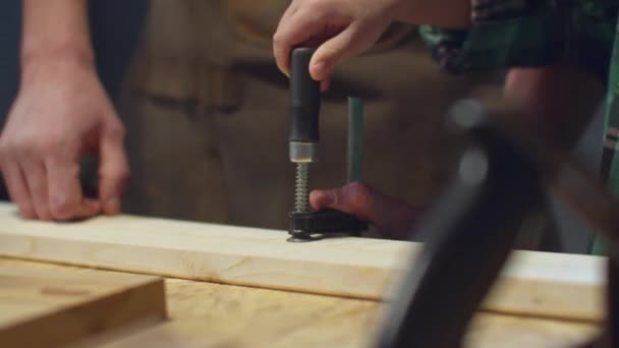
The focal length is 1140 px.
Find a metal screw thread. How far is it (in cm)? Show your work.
Position in the image: (301, 188)
Edge pixels: (301, 212), (302, 163)
Span in the image = √((302 − 301)² + (212 − 163)²) = 49 px
Real span ≈ 5.0 cm
Distance from the camera = focal length × real span / span in the image = 1140 × 5.0 / 49 = 116.3 cm
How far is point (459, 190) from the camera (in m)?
0.70
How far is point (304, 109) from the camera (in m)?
1.13
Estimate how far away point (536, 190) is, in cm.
69.0
